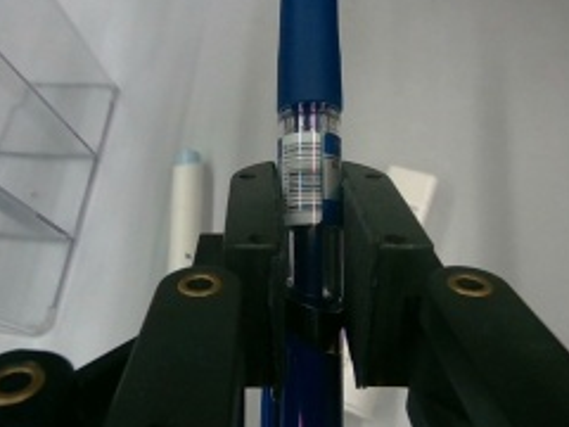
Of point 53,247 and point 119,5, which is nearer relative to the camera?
point 53,247

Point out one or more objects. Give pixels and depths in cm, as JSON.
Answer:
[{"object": "blue pen", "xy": [309, 53], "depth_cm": 10.5}]

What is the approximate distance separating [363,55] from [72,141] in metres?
0.136

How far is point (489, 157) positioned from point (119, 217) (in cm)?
15.9

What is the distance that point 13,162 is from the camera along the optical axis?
0.605 feet

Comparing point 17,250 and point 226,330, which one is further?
point 17,250

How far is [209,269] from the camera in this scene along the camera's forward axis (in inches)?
3.05

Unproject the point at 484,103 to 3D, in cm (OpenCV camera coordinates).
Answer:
(8.4, -4.6, 22.0)

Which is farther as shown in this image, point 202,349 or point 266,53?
point 266,53

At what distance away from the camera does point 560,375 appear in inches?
2.32

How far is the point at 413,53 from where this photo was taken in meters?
0.236

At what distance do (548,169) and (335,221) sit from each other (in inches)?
5.64

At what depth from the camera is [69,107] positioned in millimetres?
217

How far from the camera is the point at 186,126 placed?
241mm

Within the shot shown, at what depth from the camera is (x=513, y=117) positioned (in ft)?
0.707

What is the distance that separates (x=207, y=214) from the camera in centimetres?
22.1

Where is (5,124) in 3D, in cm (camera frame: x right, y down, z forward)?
(-9.9, -3.1, 18.0)

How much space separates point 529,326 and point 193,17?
244 mm
